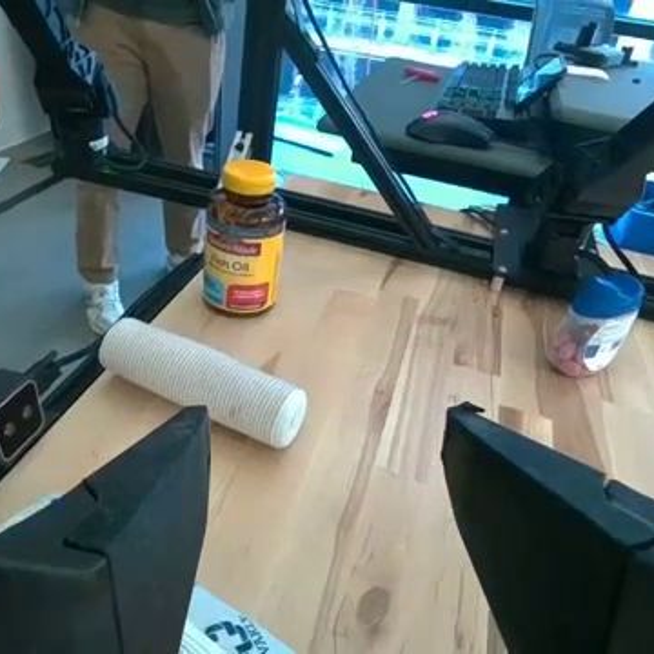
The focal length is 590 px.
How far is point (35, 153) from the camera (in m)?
3.023
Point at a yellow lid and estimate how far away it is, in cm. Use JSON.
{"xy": [251, 175], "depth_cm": 51.0}
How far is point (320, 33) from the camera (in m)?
0.639
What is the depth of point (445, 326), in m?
0.591
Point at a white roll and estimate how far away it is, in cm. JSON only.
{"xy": [173, 366], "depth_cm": 43.8}
